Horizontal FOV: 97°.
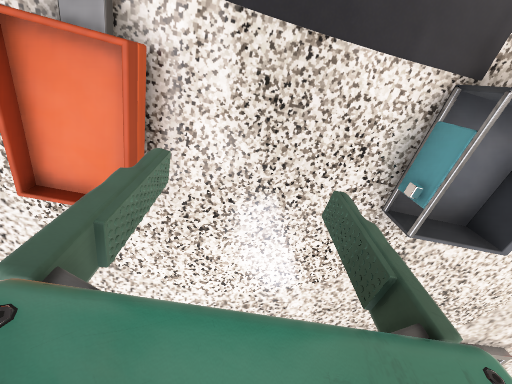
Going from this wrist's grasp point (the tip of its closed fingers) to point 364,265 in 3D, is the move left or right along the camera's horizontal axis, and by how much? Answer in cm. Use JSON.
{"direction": "right", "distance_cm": 5.2}

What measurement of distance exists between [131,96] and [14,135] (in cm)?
11.0

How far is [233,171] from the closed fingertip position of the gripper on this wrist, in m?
0.115

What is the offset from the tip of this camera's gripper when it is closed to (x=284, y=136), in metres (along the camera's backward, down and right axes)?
(-0.094, -0.055, 0.033)

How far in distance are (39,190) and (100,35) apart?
0.521 ft

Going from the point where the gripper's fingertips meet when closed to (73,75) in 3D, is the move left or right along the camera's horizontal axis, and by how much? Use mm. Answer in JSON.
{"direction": "left", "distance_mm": 144}

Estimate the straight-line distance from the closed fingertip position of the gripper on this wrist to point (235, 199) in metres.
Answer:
0.130

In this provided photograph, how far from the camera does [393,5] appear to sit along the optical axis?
7.49 inches

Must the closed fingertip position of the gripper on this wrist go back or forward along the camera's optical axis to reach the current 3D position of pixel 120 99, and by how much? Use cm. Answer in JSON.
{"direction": "forward", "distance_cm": 4.4}

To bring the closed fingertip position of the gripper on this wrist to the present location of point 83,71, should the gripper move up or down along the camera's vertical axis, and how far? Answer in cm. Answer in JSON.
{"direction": "up", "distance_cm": 9.2}

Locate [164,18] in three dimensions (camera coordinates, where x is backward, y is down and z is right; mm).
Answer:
(-190, -146, -77)

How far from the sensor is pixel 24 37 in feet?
0.552

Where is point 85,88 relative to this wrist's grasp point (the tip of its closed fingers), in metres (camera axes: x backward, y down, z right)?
(-0.039, -0.081, -0.138)

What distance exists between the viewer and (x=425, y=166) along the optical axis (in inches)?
9.15

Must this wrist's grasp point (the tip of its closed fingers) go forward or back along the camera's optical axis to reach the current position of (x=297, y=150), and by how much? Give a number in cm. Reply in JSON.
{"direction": "forward", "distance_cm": 10.1}

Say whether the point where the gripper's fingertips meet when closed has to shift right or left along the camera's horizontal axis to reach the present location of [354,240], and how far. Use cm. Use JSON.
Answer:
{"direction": "right", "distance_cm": 5.2}

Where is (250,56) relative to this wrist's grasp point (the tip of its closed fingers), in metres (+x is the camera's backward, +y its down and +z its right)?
(-0.059, -0.119, -0.003)

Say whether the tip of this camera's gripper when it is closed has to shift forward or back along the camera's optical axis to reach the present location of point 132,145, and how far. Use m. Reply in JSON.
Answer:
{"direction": "forward", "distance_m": 0.051}

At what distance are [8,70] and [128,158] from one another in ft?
0.348

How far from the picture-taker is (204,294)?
1.152 feet
